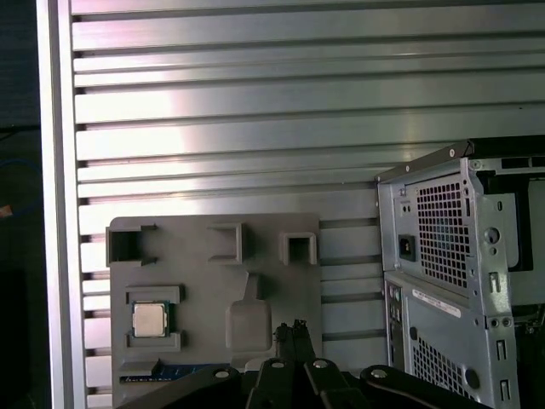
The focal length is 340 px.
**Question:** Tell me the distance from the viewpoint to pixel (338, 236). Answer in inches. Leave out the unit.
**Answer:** 14.2

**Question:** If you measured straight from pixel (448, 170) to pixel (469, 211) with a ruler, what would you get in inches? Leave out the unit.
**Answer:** 1.8

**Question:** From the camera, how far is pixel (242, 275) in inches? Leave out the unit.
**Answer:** 13.8

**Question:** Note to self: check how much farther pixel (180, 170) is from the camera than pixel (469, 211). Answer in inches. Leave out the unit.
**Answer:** 6.3

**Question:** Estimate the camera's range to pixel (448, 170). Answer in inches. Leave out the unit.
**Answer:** 9.3

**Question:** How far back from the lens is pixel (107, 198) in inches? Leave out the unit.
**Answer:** 14.2

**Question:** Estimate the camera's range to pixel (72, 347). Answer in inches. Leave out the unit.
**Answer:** 13.8

